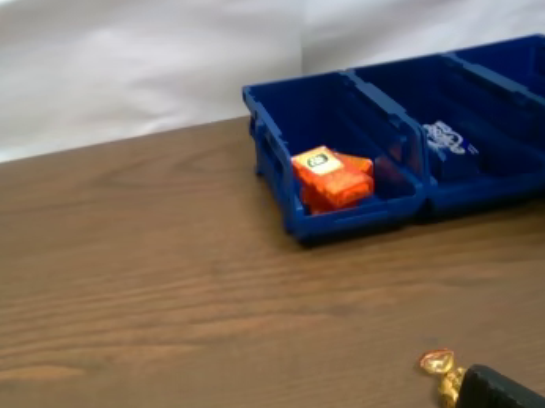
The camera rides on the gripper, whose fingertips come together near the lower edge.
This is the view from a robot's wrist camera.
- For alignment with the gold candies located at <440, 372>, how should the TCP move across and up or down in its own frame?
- Right 4.9 inches and down 5.3 inches.
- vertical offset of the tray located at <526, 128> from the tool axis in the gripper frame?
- Down 1.8 inches.
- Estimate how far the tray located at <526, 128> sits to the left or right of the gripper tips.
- Right 9.0 inches.
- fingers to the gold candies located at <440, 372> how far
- 9.2 inches.
